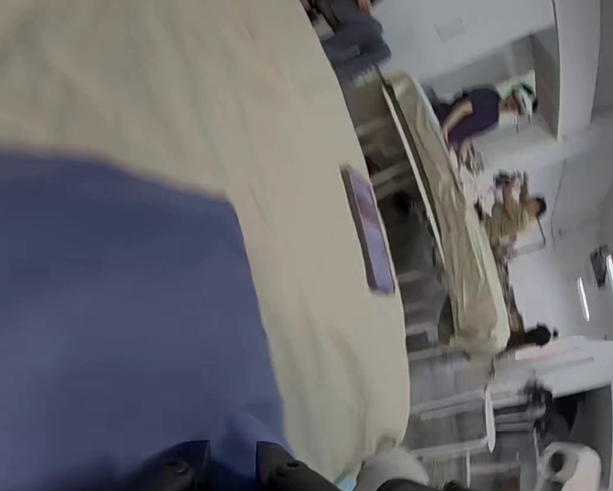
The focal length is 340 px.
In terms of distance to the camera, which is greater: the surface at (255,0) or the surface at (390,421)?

The surface at (255,0)

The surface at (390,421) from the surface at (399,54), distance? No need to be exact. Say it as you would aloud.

Three hundred forty-six centimetres

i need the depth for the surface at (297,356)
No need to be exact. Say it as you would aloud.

Twenty-one centimetres

